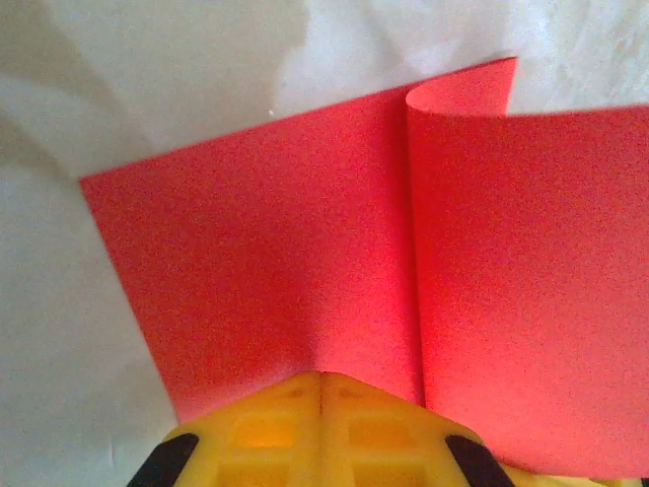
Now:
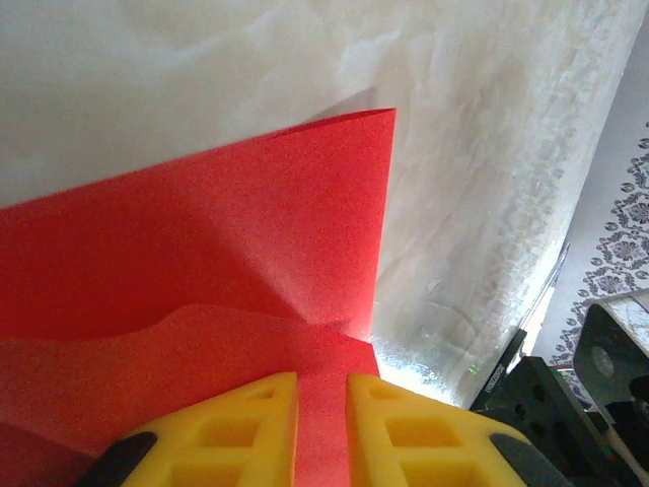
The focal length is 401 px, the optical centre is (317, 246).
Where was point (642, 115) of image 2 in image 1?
out of view
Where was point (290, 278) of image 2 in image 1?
moved
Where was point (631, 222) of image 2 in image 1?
out of view
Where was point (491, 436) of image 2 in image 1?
on the gripper
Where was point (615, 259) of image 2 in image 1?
out of view
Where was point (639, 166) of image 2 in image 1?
out of view
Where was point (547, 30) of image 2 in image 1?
out of view
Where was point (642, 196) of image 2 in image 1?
out of view
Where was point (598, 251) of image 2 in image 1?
out of view
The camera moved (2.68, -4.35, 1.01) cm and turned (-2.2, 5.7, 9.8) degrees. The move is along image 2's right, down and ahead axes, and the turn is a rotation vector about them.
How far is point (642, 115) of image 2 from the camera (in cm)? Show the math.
In image 1: out of view, so can't triangulate
Depth ≈ 48.6 cm
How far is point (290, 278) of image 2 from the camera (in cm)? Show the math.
In image 1: it moved, so can't triangulate
Depth ≈ 8.3 cm
